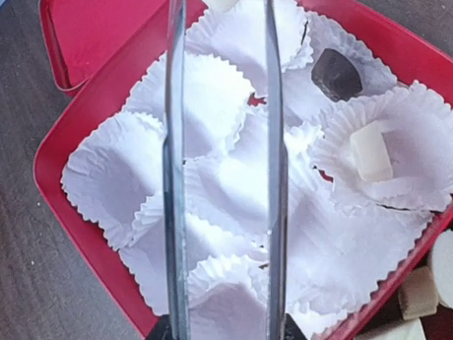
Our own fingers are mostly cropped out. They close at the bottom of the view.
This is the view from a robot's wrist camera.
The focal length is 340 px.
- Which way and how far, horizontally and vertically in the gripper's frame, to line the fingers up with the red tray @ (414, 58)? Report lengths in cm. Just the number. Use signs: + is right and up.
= (+9.2, +7.1)
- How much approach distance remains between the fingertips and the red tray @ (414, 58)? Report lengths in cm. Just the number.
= 8.4
